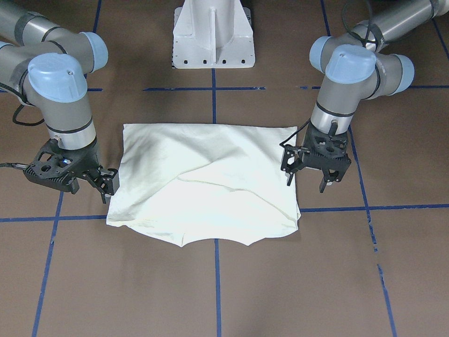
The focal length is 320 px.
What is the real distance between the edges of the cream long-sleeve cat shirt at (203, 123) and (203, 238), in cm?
32.3
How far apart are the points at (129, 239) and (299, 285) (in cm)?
42.8
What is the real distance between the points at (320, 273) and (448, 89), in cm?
74.7
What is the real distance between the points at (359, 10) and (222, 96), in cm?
64.1
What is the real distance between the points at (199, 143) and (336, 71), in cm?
45.5
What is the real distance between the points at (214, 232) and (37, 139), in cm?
56.2
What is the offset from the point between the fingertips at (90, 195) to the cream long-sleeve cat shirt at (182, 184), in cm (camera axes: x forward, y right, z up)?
10.0, 19.0, 2.1
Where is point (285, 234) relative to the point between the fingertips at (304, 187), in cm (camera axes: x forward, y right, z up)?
4.8, -4.0, -12.1
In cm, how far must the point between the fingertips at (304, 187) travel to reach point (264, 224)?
13.9
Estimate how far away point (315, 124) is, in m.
0.633
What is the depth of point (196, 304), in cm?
74.2
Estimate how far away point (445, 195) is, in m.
0.884
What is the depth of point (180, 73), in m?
1.017
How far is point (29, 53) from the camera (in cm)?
53.9
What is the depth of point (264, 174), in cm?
86.0
